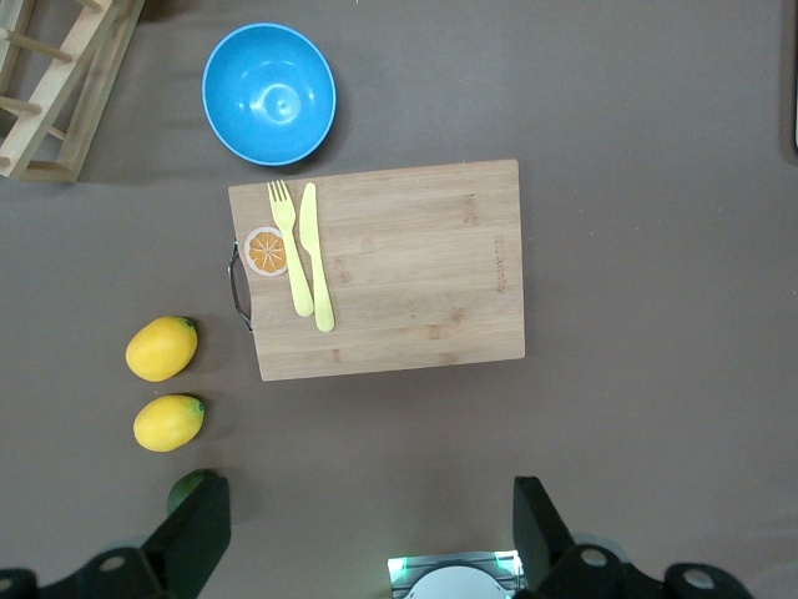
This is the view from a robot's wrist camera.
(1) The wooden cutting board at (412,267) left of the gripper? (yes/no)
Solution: No
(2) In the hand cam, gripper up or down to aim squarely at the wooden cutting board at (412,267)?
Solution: Up
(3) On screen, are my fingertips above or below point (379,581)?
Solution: Above
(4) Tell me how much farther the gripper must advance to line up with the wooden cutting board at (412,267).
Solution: 41.2 cm
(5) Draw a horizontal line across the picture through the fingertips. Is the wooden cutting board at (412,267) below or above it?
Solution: Above
